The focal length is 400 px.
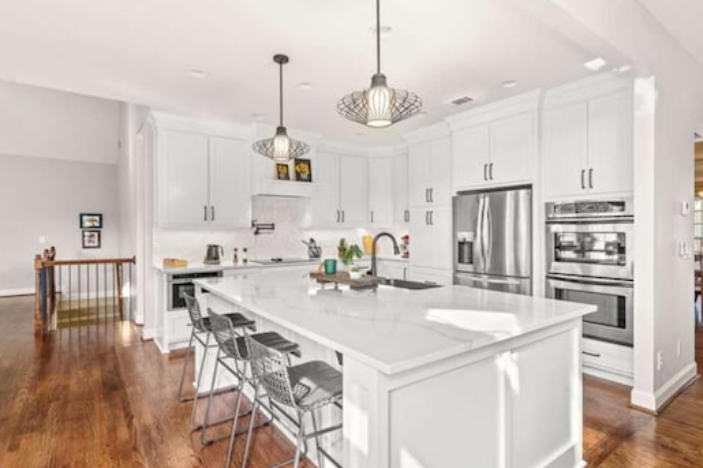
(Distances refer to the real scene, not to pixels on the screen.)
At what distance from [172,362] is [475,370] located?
3.26 meters

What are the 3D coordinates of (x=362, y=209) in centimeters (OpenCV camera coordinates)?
(16, -36, 585)

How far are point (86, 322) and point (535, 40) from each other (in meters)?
6.31

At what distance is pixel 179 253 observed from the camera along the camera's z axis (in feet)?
15.5

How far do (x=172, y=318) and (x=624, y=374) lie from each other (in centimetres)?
415

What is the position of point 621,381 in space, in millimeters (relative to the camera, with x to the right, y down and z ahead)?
(2179, 1191, 3241)

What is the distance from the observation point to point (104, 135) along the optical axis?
312 inches

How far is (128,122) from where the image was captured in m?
5.73

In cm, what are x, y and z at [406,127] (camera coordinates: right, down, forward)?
(67, -130, 493)

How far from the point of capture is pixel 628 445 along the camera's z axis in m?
2.36

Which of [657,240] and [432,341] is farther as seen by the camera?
[657,240]

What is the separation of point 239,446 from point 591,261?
119 inches

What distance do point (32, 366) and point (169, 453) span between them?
2458 mm

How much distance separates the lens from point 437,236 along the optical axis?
4.74m

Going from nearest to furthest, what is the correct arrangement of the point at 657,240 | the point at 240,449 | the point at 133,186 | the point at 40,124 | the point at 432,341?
the point at 432,341
the point at 240,449
the point at 657,240
the point at 133,186
the point at 40,124

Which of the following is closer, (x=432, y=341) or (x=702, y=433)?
(x=432, y=341)

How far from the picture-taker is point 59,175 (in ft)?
26.4

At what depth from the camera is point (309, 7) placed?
2286mm

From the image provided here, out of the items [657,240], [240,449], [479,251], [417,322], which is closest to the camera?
[417,322]

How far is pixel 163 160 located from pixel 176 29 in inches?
81.9

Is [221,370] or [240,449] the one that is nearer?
[240,449]

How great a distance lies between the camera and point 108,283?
333 inches

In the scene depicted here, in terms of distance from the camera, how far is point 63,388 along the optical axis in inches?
126
